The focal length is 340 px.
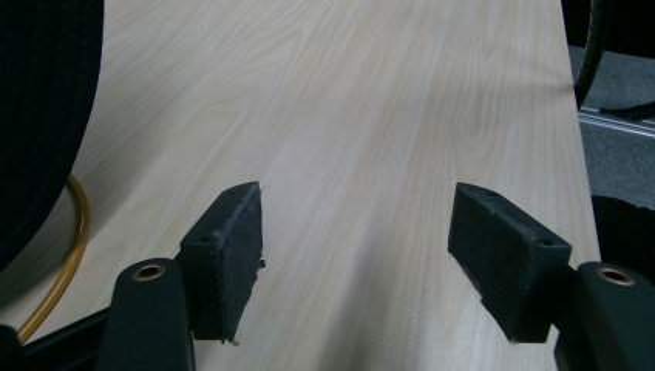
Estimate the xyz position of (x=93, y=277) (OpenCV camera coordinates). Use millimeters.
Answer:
(-115, 46, 164)

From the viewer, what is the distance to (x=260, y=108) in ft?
0.80

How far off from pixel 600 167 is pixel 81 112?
4.650 ft

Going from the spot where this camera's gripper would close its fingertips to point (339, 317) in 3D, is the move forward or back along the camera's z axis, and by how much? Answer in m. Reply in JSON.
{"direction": "forward", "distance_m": 0.039}

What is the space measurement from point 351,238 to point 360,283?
25 mm

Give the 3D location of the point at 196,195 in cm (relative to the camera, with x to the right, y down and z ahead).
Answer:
(-7.5, 0.6, 19.5)

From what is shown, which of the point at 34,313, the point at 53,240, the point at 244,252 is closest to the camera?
the point at 244,252

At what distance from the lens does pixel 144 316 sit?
0.183 ft

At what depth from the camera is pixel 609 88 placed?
1.41 metres

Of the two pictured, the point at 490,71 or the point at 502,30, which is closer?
the point at 490,71

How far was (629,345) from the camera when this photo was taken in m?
0.05

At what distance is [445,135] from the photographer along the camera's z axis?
0.23 metres

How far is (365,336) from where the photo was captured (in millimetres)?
147

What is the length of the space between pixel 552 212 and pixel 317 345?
5.84 inches

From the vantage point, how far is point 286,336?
14.7 centimetres

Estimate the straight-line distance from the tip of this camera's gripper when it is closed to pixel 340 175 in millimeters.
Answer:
93

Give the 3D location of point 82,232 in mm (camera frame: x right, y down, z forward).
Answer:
(-129, 25, 176)

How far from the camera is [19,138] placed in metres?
0.12

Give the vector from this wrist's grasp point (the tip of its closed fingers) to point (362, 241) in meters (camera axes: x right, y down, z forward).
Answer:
(0.008, 0.023, 0.064)

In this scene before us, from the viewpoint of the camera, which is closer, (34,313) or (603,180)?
(34,313)

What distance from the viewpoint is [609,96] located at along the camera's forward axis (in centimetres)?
137.2

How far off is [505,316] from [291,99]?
0.21 metres

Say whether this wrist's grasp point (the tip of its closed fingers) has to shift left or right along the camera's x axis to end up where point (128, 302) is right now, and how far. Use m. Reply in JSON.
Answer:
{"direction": "left", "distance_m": 0.046}

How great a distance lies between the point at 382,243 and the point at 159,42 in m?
0.27

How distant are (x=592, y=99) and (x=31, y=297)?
1767 millimetres

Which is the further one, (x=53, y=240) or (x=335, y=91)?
(x=335, y=91)

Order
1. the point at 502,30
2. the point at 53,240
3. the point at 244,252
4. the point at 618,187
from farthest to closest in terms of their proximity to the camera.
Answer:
the point at 618,187
the point at 502,30
the point at 53,240
the point at 244,252
